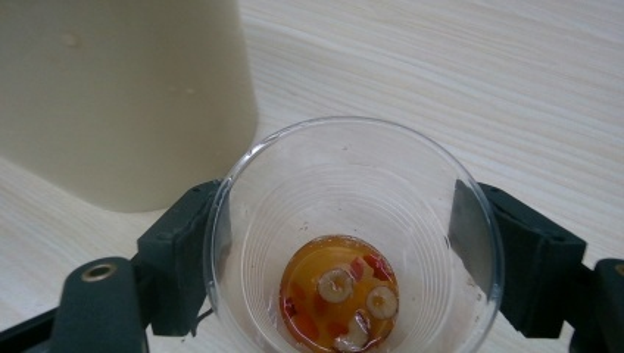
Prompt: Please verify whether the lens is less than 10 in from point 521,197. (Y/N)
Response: Y

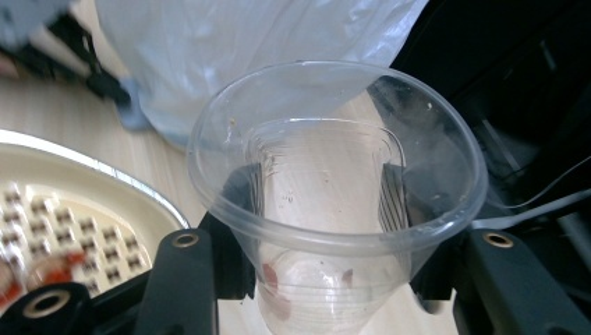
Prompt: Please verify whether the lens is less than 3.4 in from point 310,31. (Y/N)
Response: N

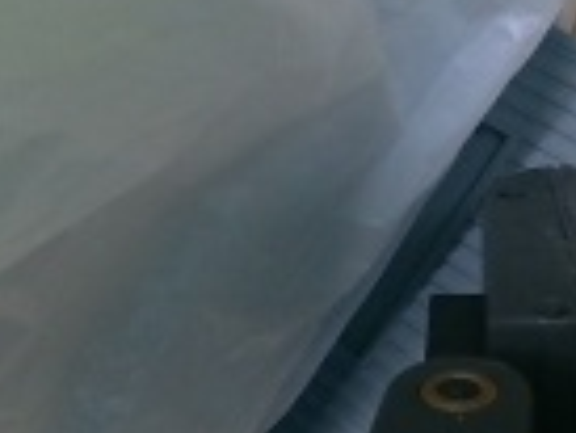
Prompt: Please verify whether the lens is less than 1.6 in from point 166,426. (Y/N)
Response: N

